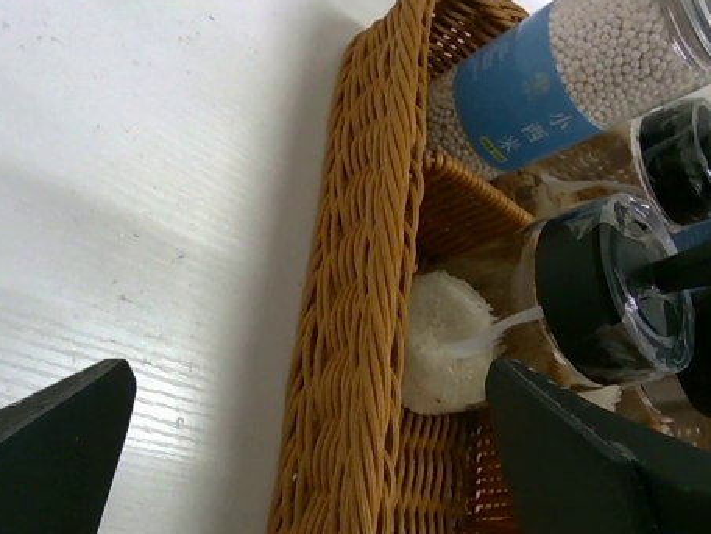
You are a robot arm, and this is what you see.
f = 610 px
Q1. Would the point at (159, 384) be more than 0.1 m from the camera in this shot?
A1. Yes

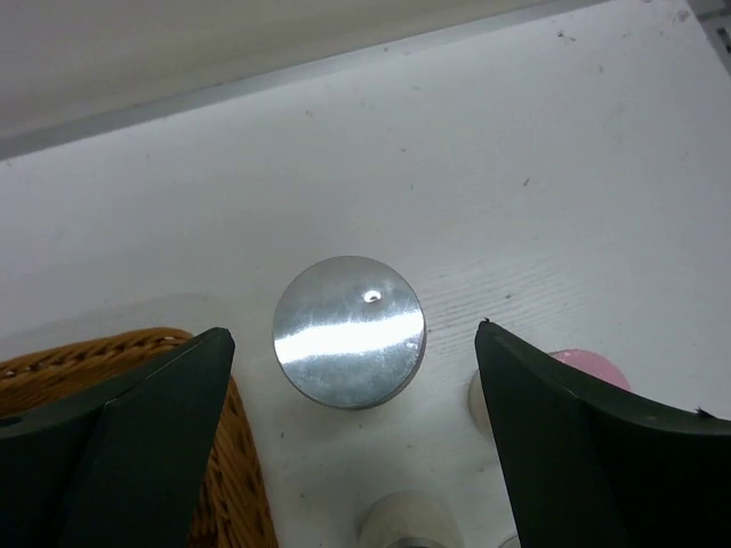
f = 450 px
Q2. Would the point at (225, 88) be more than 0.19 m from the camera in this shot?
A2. Yes

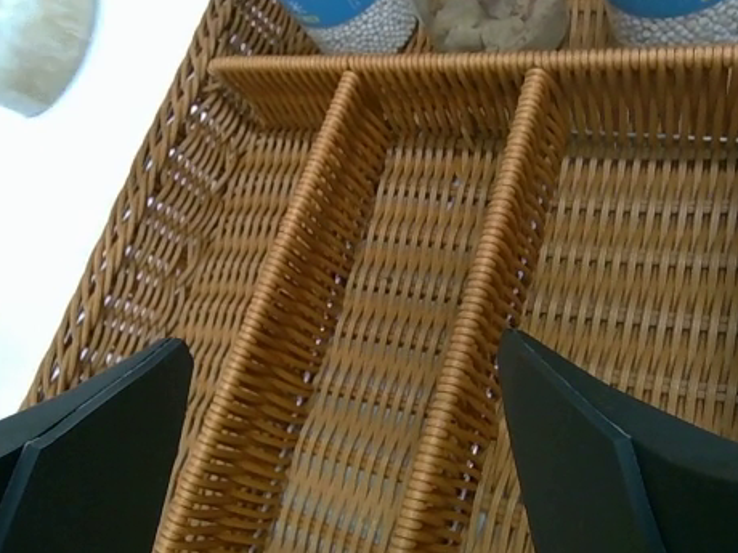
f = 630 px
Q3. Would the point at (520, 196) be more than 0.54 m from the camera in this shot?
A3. No

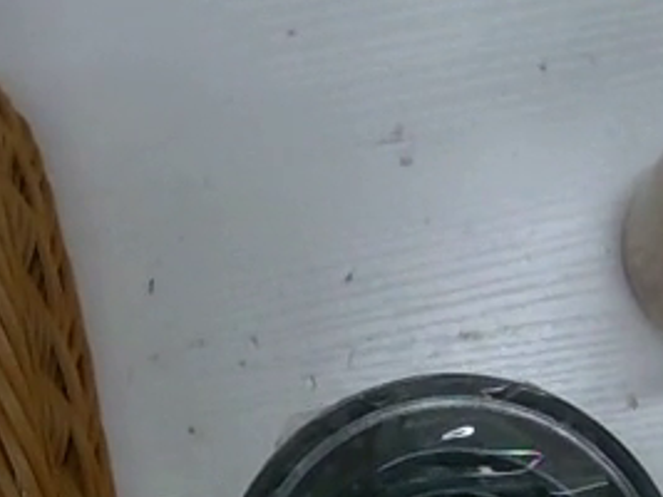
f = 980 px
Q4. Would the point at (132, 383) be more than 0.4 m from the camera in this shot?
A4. No

